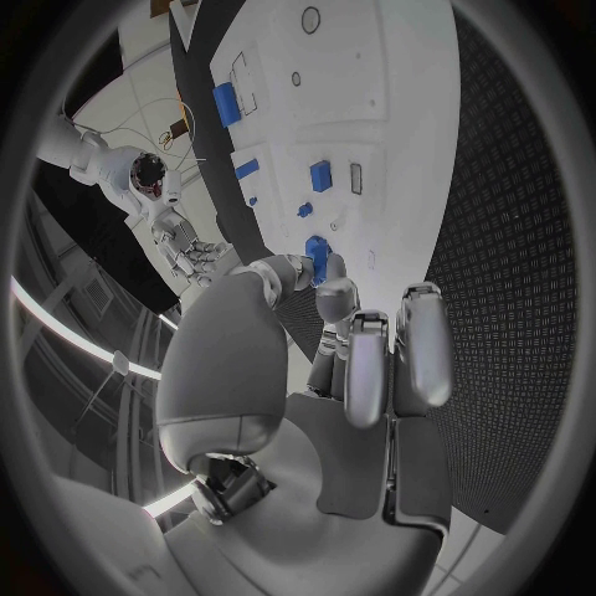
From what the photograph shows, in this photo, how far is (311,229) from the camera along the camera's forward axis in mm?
235

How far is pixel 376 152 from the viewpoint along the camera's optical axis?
0.337 ft

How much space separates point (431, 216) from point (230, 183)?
1.686ft

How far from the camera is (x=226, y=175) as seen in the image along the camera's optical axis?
1.394 feet

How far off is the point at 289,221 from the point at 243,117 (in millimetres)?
164

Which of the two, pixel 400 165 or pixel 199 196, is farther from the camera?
pixel 199 196

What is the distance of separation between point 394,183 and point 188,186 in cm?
195.6

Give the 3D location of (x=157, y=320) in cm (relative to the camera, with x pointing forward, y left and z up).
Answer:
(317.2, 347.5, -41.9)

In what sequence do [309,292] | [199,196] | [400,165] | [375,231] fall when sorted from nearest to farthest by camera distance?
[400,165]
[375,231]
[309,292]
[199,196]

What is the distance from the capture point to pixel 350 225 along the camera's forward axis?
0.173m

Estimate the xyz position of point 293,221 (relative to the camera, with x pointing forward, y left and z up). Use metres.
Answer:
(0.261, 0.013, 0.100)

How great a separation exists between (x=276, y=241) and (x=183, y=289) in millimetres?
2207

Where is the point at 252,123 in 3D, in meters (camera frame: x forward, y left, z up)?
(0.198, 0.075, 0.214)

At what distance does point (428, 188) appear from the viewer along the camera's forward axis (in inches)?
3.55

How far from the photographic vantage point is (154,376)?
1671mm

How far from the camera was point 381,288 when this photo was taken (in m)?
0.185

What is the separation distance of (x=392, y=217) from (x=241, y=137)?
0.929 feet

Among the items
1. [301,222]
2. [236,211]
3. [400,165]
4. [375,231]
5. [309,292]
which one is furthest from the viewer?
[236,211]

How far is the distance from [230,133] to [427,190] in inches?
13.93

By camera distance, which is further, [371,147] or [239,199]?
[239,199]

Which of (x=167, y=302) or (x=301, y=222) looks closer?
(x=301, y=222)

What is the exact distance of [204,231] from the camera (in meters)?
1.759

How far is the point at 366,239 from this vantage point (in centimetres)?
16.6
